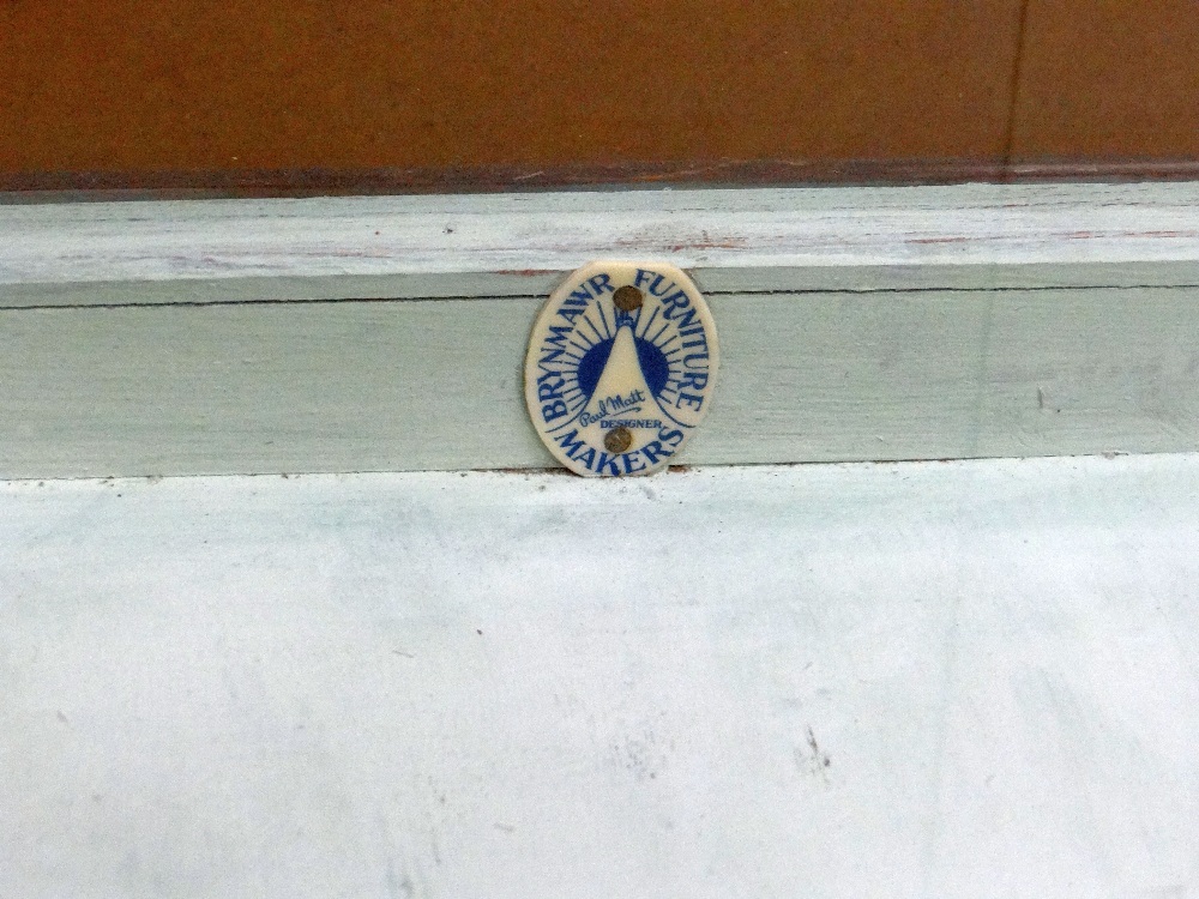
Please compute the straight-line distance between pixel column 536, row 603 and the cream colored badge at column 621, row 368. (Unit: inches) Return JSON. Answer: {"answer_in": 1.7}
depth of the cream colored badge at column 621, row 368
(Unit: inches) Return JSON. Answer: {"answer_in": 10.8}
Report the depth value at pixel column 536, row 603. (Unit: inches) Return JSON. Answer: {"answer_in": 10.2}
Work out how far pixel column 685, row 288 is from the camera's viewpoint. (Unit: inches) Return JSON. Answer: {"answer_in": 10.5}
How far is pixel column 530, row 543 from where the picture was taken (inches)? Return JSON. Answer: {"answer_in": 10.6}
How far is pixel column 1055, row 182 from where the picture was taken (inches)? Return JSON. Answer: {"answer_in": 11.0}
